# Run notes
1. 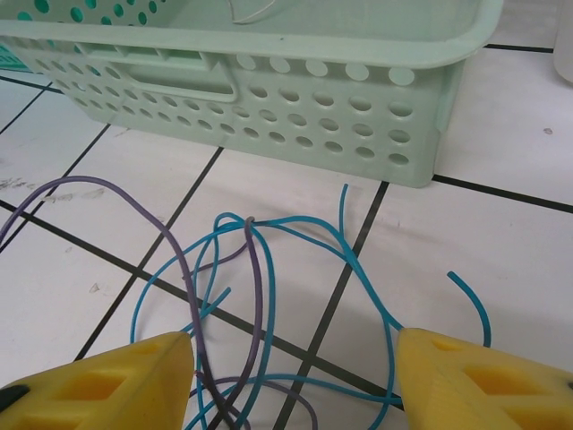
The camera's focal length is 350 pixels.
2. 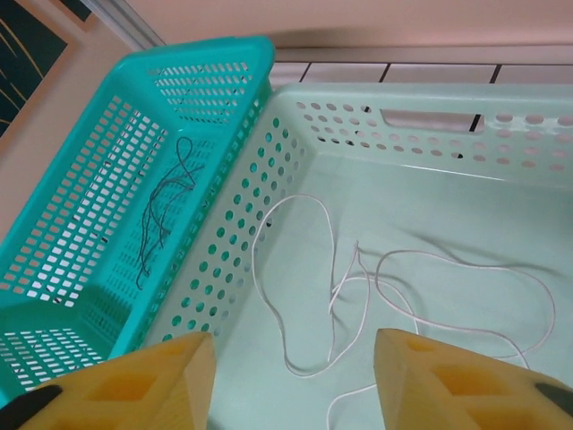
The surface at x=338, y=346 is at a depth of 0.26 meters.
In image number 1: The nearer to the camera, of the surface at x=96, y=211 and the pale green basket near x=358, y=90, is the pale green basket near x=358, y=90.
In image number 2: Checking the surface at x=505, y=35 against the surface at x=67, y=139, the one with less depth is the surface at x=505, y=35.
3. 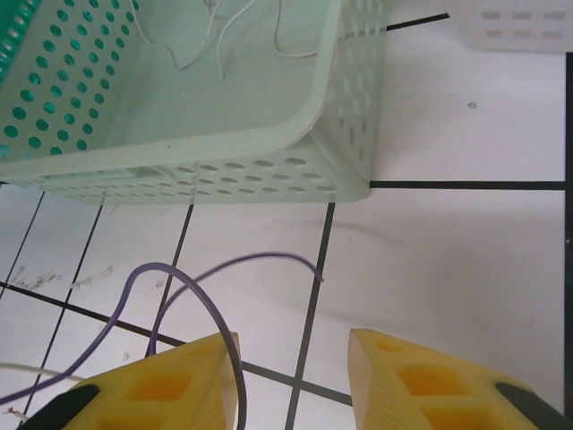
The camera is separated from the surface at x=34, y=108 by 0.26 meters.
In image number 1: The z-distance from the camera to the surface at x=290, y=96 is 0.14 meters.
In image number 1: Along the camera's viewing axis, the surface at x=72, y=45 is 0.17 meters out.
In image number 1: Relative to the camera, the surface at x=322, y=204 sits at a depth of 0.18 meters.
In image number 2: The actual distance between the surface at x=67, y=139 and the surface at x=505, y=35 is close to 0.46 meters.
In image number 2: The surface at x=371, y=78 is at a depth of 0.36 meters.
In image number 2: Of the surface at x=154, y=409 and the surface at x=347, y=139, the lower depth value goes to the surface at x=154, y=409.
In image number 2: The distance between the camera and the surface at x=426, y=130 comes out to 0.25 meters.
